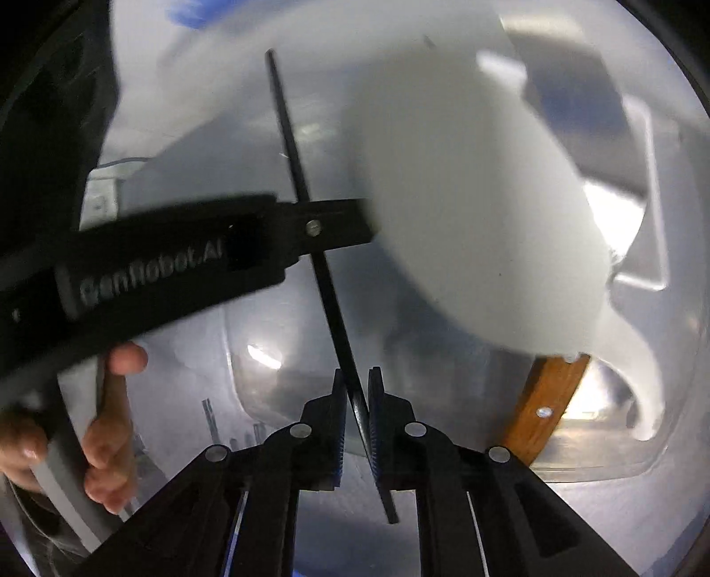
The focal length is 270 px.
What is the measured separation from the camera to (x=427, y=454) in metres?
0.063

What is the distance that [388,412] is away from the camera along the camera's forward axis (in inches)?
3.42

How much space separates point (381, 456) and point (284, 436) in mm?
28

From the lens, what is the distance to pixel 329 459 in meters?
0.067

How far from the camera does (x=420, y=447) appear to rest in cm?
6.8

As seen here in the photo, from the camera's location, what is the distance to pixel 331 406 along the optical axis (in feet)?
0.293

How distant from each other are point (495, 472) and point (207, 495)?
0.073m

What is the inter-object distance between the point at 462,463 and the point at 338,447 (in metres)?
0.036

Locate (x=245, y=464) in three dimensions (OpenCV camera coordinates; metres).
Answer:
(-0.030, 0.045, 0.061)

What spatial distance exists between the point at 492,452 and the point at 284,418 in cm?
13.1

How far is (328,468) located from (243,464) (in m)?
0.024

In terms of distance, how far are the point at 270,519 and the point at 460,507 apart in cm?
4.1

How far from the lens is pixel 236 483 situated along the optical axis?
56 millimetres

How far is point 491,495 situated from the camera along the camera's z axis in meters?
0.051

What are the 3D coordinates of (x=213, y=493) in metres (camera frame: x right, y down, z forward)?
(-0.034, 0.046, 0.047)

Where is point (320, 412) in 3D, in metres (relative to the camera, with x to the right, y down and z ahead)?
(-0.012, 0.037, 0.086)

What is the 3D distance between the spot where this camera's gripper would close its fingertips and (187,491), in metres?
0.094

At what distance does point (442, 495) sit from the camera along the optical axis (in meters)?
0.048

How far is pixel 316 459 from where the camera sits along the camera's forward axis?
0.066 metres
